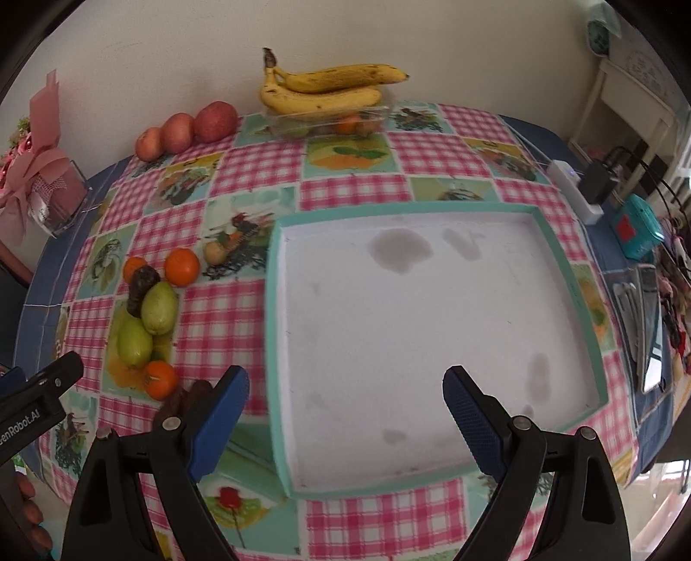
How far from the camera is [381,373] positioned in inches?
7.78

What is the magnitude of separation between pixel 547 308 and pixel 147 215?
51.7 cm

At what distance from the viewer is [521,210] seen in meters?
0.241

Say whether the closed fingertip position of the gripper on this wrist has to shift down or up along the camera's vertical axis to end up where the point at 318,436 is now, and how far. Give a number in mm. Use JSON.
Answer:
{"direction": "down", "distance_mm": 68}

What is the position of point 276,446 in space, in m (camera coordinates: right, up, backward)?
(-0.045, -0.100, -0.152)

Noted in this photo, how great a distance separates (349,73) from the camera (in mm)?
274

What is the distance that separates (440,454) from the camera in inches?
6.59

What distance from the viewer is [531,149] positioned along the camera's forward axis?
1.110 ft

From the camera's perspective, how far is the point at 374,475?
0.538ft

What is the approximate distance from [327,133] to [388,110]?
0.319ft

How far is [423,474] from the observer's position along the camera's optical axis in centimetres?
15.9

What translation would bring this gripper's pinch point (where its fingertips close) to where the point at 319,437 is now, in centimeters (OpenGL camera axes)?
(-2.0, -6.9, -4.9)

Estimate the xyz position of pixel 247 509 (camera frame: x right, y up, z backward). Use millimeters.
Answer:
(-76, -168, -148)

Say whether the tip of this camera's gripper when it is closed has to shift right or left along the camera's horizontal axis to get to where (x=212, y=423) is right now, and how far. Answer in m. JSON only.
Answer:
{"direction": "left", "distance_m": 0.044}

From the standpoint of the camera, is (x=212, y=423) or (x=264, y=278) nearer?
(x=212, y=423)

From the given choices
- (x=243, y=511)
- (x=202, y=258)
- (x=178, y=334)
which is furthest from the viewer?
(x=202, y=258)

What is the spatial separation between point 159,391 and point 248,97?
0.497 metres

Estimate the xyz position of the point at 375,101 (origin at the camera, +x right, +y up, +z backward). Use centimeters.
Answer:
(4.5, 27.8, -30.0)

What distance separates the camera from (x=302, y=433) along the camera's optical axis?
0.591 feet

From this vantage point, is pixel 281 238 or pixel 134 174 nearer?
pixel 281 238

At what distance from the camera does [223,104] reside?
328 mm

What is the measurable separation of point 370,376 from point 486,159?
0.337 metres

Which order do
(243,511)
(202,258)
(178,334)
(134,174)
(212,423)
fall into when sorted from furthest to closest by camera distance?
(134,174) → (202,258) → (178,334) → (243,511) → (212,423)

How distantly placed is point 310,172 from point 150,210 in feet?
0.804

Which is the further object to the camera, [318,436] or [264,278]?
[264,278]

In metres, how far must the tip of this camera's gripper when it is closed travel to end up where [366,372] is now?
0.074

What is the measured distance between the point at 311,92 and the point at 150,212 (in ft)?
0.954
